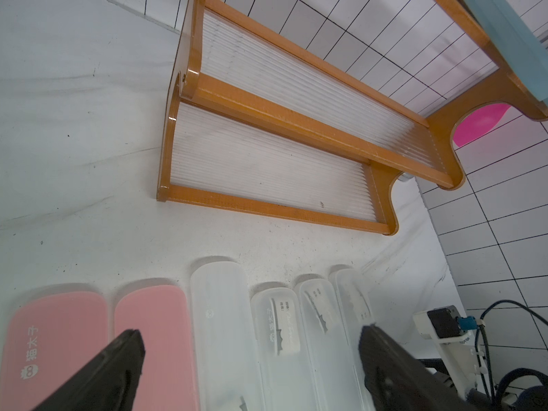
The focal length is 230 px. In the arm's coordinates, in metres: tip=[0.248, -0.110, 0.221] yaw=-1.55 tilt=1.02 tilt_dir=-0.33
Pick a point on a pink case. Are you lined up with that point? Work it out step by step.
Pink case: pixel (58, 326)
Going straight down, the gripper lands at: (155, 331)
Error right in the image ≈ -0.088 m
Error up in the image ≈ 0.006 m
Image right, in the arm's axes = (cos(yaw), sin(yaw)) = (cos(-1.55), sin(-1.55)) = (0.021, -1.000)
Image up, in the arm's axes = (-sin(yaw), cos(yaw)) = (1.000, 0.021)
Move = error right · image right + error up · image up = -0.088 · (0.021, -1.000) + 0.006 · (1.000, 0.021) = (0.004, 0.088) m
Goal = tip + move = (0.248, -0.110) + (0.004, 0.088) = (0.252, -0.022) m
Distance to move = √(0.004² + 0.088²) = 0.088 m
Lined up (within 0.02 m)? 0.088 ≥ 0.02, so no
